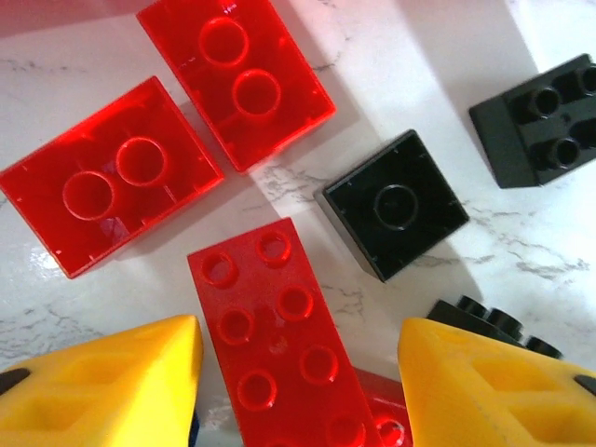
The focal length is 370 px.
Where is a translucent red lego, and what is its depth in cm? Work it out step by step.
Position in the image: (91, 190)
Opposite edges: (31, 228), (189, 126)
Apparent size = √((189 − 31)² + (228 − 126)²) = 188 px
True size ≈ 4.7 cm
Depth = focal length × true size / apparent size = 370 × 4.7 / 188 = 9.2 cm
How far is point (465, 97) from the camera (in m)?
0.127
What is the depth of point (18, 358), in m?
0.114
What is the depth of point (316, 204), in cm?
12.3
